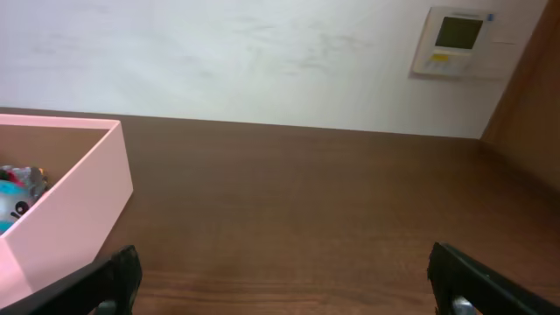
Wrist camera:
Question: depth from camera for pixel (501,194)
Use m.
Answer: The depth is 0.470 m.

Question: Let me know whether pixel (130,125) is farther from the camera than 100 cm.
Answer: no

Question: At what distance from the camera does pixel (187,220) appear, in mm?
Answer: 343 mm.

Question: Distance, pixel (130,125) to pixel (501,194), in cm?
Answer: Straight line: 67.8 cm.

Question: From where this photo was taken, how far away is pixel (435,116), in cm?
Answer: Estimated at 63.9 cm.

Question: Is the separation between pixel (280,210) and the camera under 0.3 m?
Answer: no

